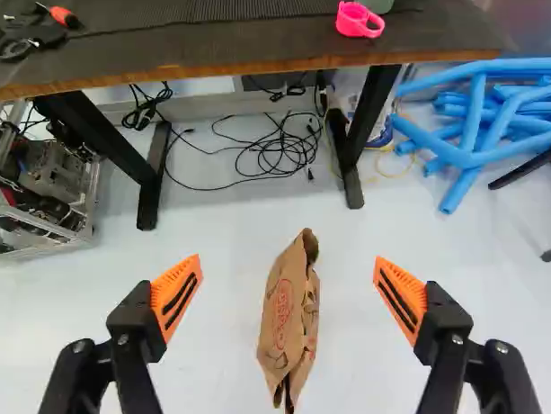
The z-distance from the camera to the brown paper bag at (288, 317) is 0.51 m.
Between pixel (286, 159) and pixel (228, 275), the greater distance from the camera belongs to pixel (286, 159).
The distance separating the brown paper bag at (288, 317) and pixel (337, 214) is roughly 0.53 m.
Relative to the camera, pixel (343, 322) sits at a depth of 0.73 m.
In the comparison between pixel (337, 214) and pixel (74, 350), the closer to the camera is pixel (74, 350).
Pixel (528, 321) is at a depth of 0.69 m.
